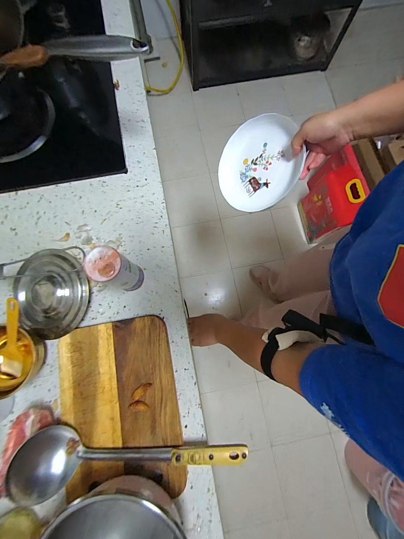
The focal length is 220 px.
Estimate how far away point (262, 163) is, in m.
0.456
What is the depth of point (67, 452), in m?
0.306
